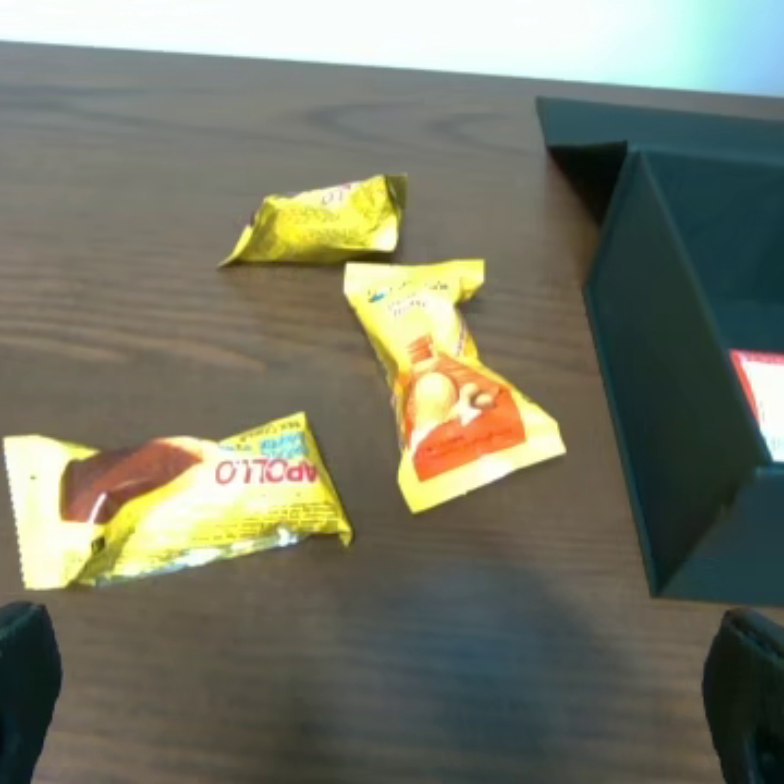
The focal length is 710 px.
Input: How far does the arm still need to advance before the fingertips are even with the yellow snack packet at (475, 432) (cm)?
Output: 16.9 cm
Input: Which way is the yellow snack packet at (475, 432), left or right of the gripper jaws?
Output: right
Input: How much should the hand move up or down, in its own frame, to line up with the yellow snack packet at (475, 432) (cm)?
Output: 6.2 cm down
